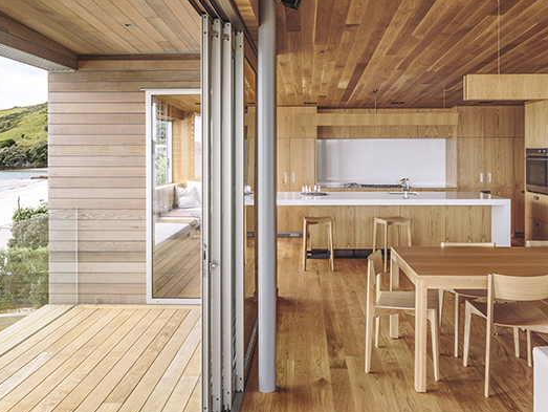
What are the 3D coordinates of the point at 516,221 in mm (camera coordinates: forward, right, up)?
(8164, 4454, -287)

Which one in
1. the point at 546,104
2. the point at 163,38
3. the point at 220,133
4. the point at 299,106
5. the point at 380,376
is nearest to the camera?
the point at 220,133

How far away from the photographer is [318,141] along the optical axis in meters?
8.98

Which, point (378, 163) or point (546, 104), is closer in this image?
point (546, 104)

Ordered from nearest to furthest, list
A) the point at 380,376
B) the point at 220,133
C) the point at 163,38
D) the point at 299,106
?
1. the point at 220,133
2. the point at 380,376
3. the point at 163,38
4. the point at 299,106

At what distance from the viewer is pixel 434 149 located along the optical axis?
901cm

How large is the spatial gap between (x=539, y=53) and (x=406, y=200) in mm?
2273

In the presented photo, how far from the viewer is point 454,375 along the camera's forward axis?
9.69 feet

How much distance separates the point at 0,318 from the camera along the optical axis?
2915mm

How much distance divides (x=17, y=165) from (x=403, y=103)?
7.24 meters

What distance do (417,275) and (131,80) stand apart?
10.5 feet

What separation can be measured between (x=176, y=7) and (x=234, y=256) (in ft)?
5.62

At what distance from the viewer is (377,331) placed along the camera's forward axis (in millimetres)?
3448

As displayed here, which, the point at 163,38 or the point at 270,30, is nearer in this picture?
the point at 270,30

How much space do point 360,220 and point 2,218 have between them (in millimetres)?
4834

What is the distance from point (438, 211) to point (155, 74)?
417 centimetres

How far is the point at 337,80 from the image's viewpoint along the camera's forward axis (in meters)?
5.78

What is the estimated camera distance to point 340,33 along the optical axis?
3.71 m

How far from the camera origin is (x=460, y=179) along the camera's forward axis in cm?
821

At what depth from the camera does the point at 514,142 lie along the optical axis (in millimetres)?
8094

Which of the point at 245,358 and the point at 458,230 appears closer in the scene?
the point at 245,358

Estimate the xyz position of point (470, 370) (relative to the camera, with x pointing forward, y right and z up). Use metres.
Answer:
(3.03, 1.33, -1.11)

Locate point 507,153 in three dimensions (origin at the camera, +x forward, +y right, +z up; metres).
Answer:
(8.11, 4.29, 0.96)
